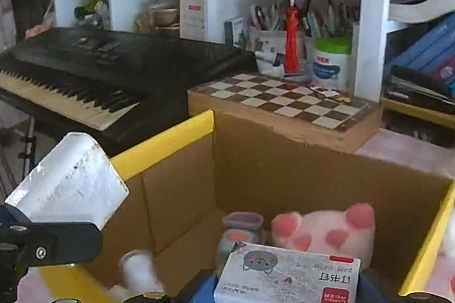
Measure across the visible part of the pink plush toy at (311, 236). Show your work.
Physical span ≈ 7.9 cm
Edge pixels: (272, 236), (374, 236)
Span in pixels = 374 − 272 = 102 px
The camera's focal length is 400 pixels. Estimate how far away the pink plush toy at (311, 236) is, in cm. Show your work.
Depth = focal length × physical span / span in pixels = 400 × 7.9 / 102 = 31.0 cm
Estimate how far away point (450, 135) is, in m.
0.626
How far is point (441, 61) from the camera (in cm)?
61.2
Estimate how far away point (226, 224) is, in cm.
34.3
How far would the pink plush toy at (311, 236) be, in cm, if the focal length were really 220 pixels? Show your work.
Depth = focal length × physical span / span in pixels = 220 × 7.9 / 102 = 17.0 cm
